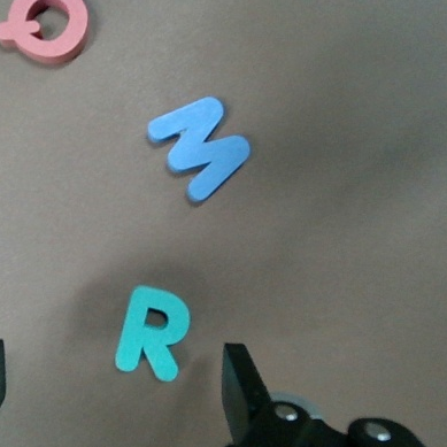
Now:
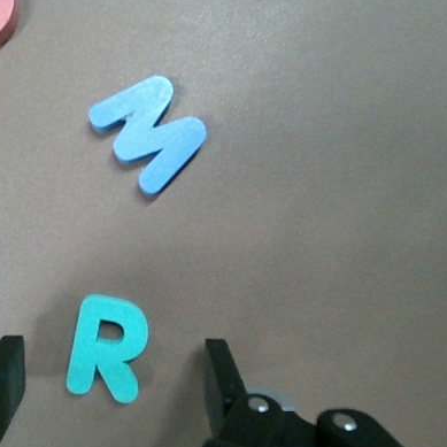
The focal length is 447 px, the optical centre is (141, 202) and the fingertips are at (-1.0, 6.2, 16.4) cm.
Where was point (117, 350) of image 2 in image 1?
[161, 335]
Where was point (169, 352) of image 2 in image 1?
[205, 340]
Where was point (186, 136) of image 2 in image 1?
[232, 152]
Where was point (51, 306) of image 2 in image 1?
[103, 293]
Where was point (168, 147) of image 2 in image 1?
[216, 161]
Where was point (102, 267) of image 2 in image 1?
[150, 262]
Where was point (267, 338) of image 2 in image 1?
[289, 333]
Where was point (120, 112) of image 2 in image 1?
[175, 127]
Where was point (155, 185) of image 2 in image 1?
[202, 193]
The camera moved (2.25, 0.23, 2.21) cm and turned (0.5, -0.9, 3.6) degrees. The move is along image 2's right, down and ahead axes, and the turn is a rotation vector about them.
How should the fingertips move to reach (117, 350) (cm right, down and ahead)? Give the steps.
In image 1: (161, 335)
Lens distortion: small
Without the rotation = (161, 335) rotated by (-0.5, 0.9, -3.6) degrees = (177, 338)
Disparity in x = 177 − 117 = 60 px
Pixels from centre = 177 − 141 = 36 px
Depth = (focal length × move right − pixels from centre × move ahead) / disparity = (447 × 2.25 − 36 × 2.21) / 60 = (1005.75 − 79.56) / 60 = 926.19 / 60 = 15.4 cm
Right of the camera = (x − centre x) × depth / focal length = (117 − 141) × 15.4 / 447 = -0.8 cm
Down from the camera = (y − centre y) × depth / focal length = (350 − 202) × 15.4 / 447 = 5.1 cm
From the fingertips = (right, down, depth) − fingertips = (-0.8, 5.1, 15.4) − (-1.0, 6.2, 16.4) = (0.2, -1.1, -1.0) cm
If I closed now, would that point be between the fingertips? maybe
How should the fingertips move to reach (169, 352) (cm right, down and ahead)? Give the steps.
In image 1: (205, 340)
Lens distortion: small
Without the rotation = (205, 340) rotated by (-0.5, 0.9, -3.6) degrees = (221, 340)
Disparity in x = 221 − 169 = 52 px
Pixels from centre = 221 − 141 = 80 px
Depth = (focal length × move right − pixels from centre × move ahead) / disparity = (447 × 2.25 − 80 × 2.21) / 52 = (1005.75 − 176.8) / 52 = 828.95 / 52 = 15.9 cm
Right of the camera = (x − centre x) × depth / focal length = (169 − 141) × 15.9 / 447 = 1.0 cm
Down from the camera = (y − centre y) × depth / focal length = (352 − 202) × 15.9 / 447 = 5.3 cm
From the fingertips = (right, down, depth) − fingertips = (1.0, 5.3, 15.9) − (-1.0, 6.2, 16.4) = (2.0, -0.9, -0.5) cm
If I closed now, would that point be between the fingertips? maybe
